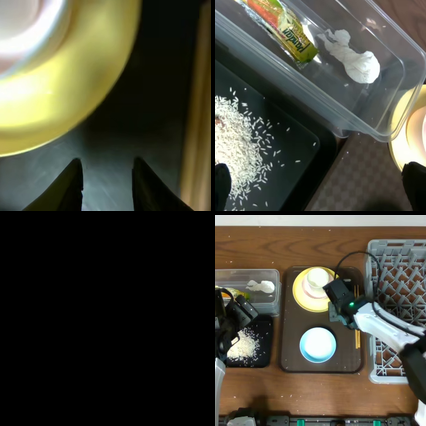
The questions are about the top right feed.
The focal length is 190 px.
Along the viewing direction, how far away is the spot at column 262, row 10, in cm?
25.9 cm
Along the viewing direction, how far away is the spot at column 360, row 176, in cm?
30.2 cm
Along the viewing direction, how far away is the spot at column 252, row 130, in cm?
25.3 cm
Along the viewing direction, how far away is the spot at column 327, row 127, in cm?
27.7 cm
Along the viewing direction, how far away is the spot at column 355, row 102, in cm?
31.1 cm
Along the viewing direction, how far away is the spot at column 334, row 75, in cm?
30.0 cm
